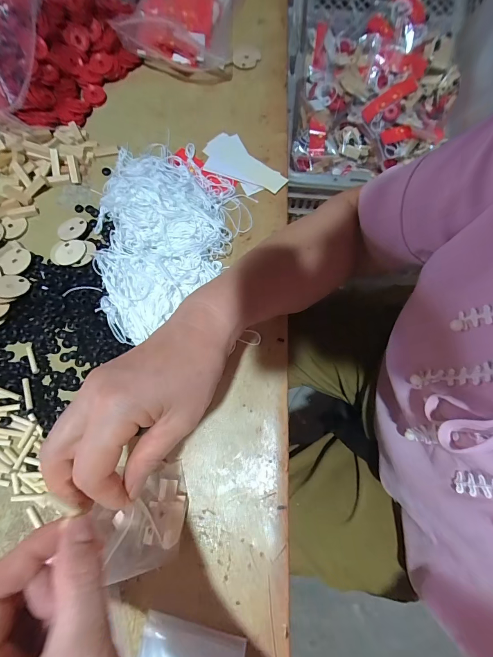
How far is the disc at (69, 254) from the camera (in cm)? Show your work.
Edge pixels: (52, 252), (85, 252)
Physical size ≈ 3.6 cm
Apparent size = 85 − 52 = 33 px
Focal length ≈ 320 px
Depth = focal length × physical size / apparent size = 320 × 3.6 / 33 = 34.9 cm
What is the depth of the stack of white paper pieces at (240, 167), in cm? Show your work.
Edge pixels: (203, 149), (287, 179)
Physical size ≈ 10.7 cm
Apparent size = √((287 − 203)² + (179 − 149)²) = 89 px
Depth = focal length × physical size / apparent size = 320 × 10.7 / 89 = 38.5 cm
